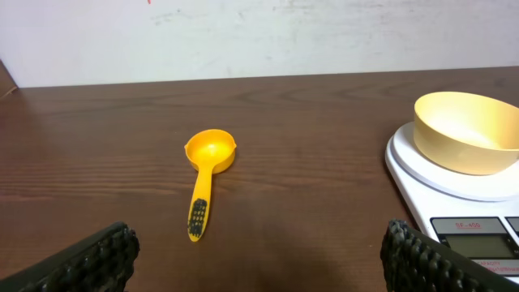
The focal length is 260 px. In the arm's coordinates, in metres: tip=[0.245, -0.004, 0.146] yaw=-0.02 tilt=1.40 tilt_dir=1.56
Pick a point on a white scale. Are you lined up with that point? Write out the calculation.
White scale: at (486, 212)
Going straight down, the gripper lands: below the image
Error right in the image ~ 0.217 m
Error up in the image ~ 0.113 m
Image right, in the arm's axes = (cos(yaw), sin(yaw)) = (cos(-0.02), sin(-0.02)) = (1.000, -0.020)
Image up, in the arm's axes = (-sin(yaw), cos(yaw)) = (0.020, 1.000)
Move = error right * image right + error up * image up = 0.217 * (1.000, -0.020) + 0.113 * (0.020, 1.000) = (0.219, 0.109) m
Target = tip + move = (0.245, -0.004) + (0.219, 0.109) = (0.464, 0.105) m
Length of the move = sqrt(0.219**2 + 0.109**2) = 0.245 m
Lined up (within 0.02 m)? 0.245 >= 0.02, so no
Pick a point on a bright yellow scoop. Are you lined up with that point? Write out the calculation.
Bright yellow scoop: at (208, 169)
Going straight down, the gripper lands: below the image
Error right in the image ~ -0.072 m
Error up in the image ~ 0.190 m
Image right, in the arm's axes = (cos(yaw), sin(yaw)) = (cos(-0.02), sin(-0.02)) = (1.000, -0.020)
Image up, in the arm's axes = (-sin(yaw), cos(yaw)) = (0.020, 1.000)
Move = error right * image right + error up * image up = -0.072 * (1.000, -0.020) + 0.190 * (0.020, 1.000) = (-0.068, 0.191) m
Target = tip + move = (0.245, -0.004) + (-0.068, 0.191) = (0.177, 0.187) m
Length of the move = sqrt((-0.068)**2 + 0.191**2) = 0.203 m
Lined up (within 0.02 m)? 0.203 >= 0.02, so no
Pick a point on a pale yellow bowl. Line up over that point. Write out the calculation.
Pale yellow bowl: at (468, 129)
Going straight down, the gripper lands: below the image
Error right in the image ~ 0.249 m
Error up in the image ~ 0.215 m
Image right, in the arm's axes = (cos(yaw), sin(yaw)) = (cos(-0.02), sin(-0.02)) = (1.000, -0.020)
Image up, in the arm's axes = (-sin(yaw), cos(yaw)) = (0.020, 1.000)
Move = error right * image right + error up * image up = 0.249 * (1.000, -0.020) + 0.215 * (0.020, 1.000) = (0.253, 0.210) m
Target = tip + move = (0.245, -0.004) + (0.253, 0.210) = (0.498, 0.206) m
Length of the move = sqrt(0.253**2 + 0.210**2) = 0.329 m
Lined up before the move (within 0.02 m)? 0.329 >= 0.02, so no
